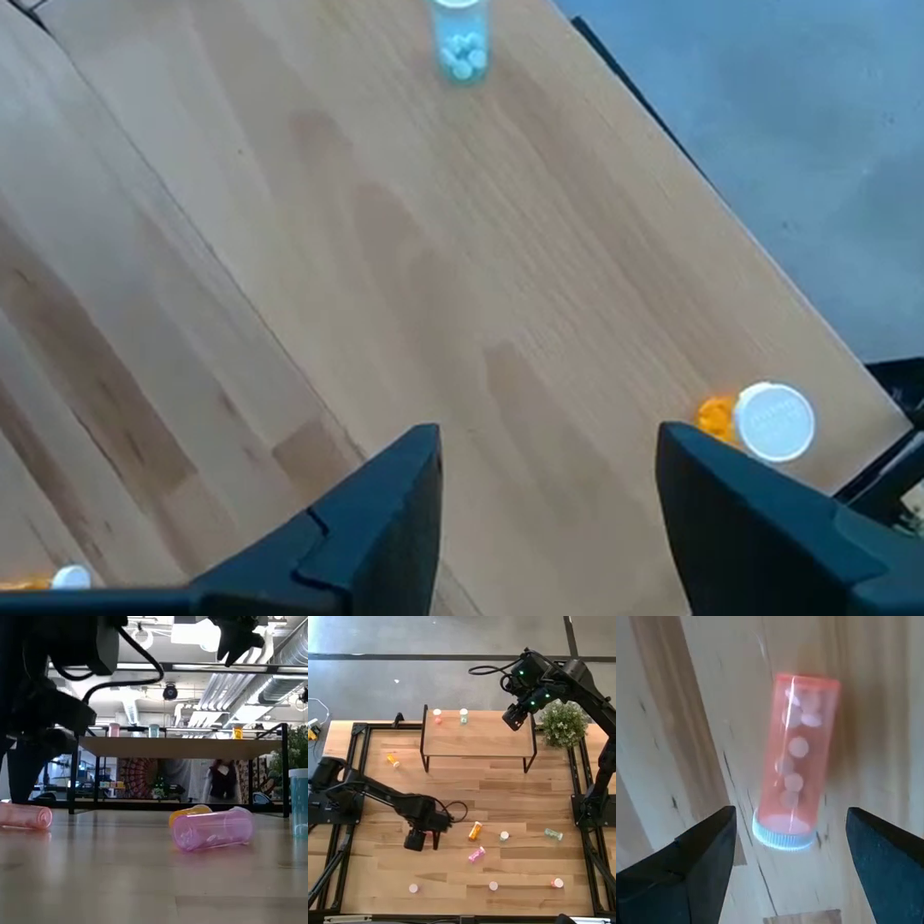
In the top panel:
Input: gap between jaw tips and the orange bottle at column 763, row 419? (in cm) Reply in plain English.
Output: Something like 15.5 centimetres.
